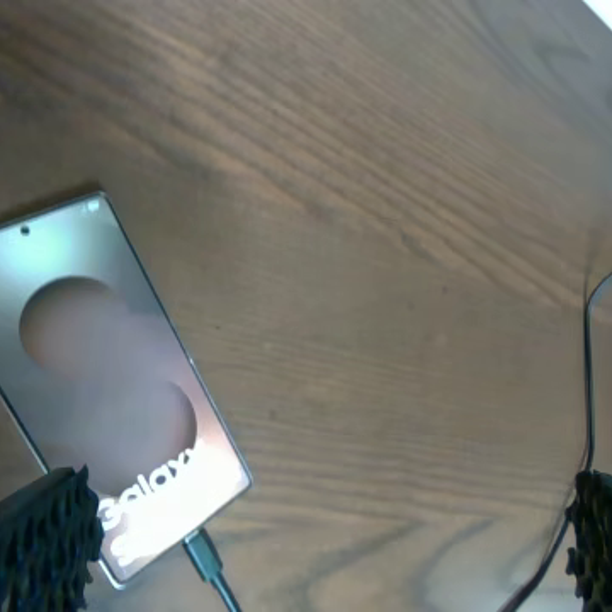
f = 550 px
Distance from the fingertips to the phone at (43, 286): 19.2 centimetres.
